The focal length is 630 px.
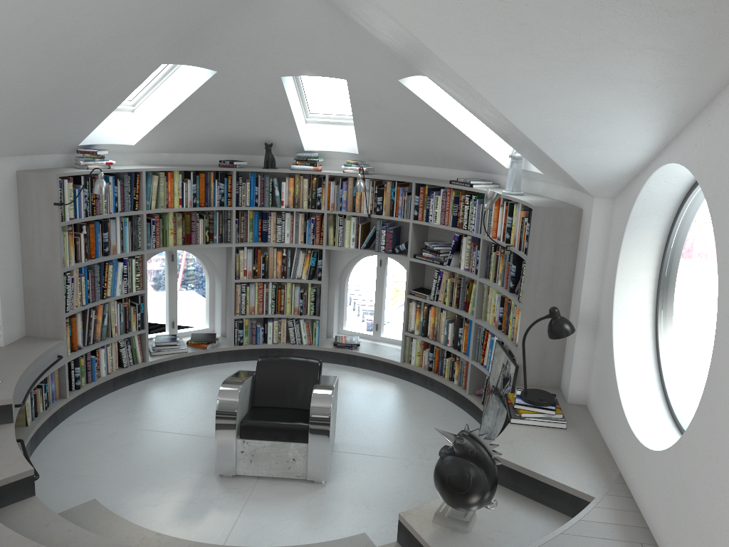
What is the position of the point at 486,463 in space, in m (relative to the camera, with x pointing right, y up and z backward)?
(0.62, -1.06, -3.20)

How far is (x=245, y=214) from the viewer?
652 cm

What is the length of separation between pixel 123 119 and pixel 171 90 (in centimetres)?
59

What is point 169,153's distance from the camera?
6279mm

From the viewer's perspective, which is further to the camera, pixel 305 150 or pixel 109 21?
pixel 305 150

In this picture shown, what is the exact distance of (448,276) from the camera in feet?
19.8

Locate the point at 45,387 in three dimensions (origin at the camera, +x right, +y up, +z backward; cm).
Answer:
(-255, -106, -505)

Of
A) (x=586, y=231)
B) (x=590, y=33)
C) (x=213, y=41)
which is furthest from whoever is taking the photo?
(x=213, y=41)

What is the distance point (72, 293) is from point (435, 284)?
3.24 meters

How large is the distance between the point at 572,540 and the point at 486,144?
3332 millimetres

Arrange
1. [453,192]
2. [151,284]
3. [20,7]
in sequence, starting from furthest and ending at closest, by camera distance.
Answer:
[151,284] → [453,192] → [20,7]

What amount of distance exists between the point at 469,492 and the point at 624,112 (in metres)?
1.99

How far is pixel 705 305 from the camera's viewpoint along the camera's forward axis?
55.4ft

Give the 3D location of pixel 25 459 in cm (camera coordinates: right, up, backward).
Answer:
(-210, -127, -392)

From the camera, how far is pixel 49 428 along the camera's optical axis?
506 cm

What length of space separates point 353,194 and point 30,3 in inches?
152

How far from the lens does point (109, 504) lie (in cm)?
420

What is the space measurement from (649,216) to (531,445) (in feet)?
5.14

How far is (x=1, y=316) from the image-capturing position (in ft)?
16.2

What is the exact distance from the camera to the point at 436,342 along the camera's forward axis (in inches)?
243

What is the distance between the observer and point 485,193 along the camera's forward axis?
5.44m

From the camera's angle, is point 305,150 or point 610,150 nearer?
point 610,150

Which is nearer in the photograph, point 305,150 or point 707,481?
point 707,481
